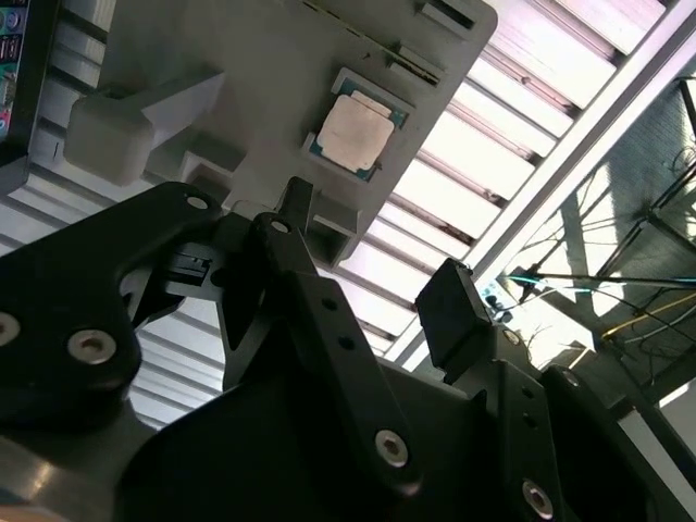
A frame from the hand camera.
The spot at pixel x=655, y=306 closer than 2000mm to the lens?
yes
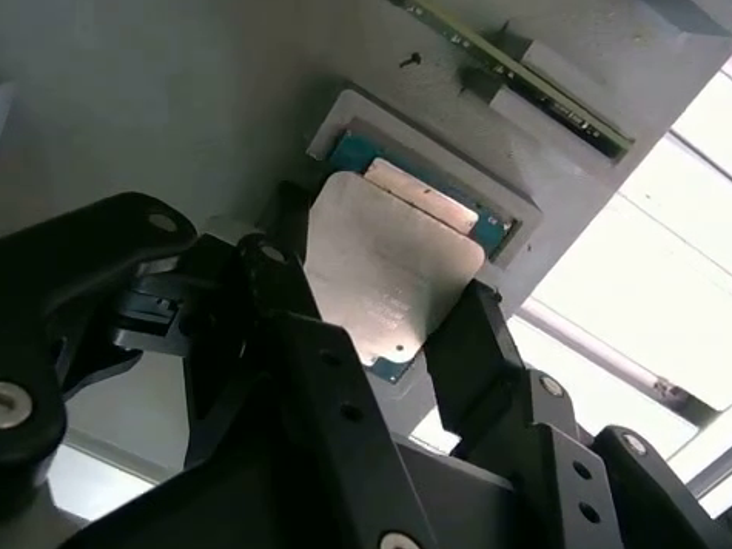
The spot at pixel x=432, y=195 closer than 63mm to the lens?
no
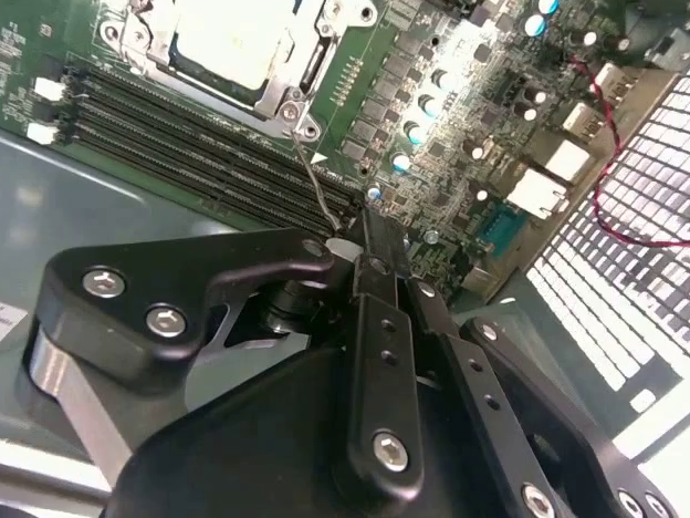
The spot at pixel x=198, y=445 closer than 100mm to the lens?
yes
